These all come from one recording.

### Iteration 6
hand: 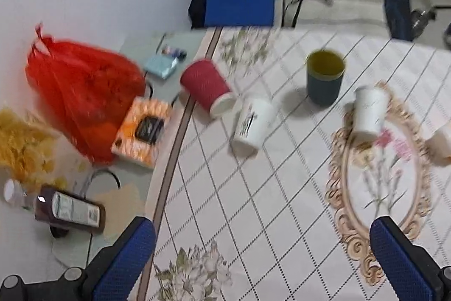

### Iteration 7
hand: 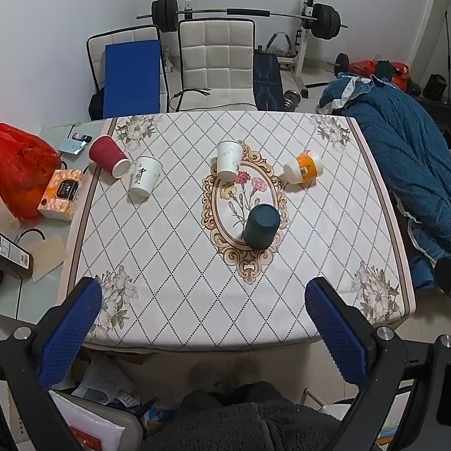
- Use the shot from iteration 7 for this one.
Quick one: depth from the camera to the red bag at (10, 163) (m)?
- ~0.541 m
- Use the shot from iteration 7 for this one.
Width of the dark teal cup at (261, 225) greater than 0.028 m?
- Yep
